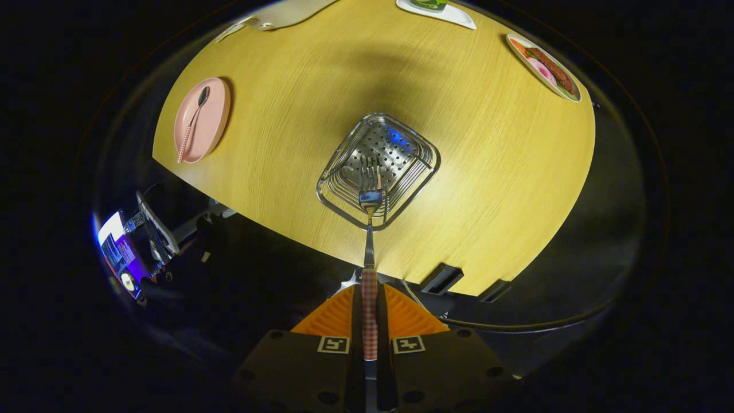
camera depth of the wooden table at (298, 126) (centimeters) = 22
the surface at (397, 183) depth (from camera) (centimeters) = 24
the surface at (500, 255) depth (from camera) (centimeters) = 29
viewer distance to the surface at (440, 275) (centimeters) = 30
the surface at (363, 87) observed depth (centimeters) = 19
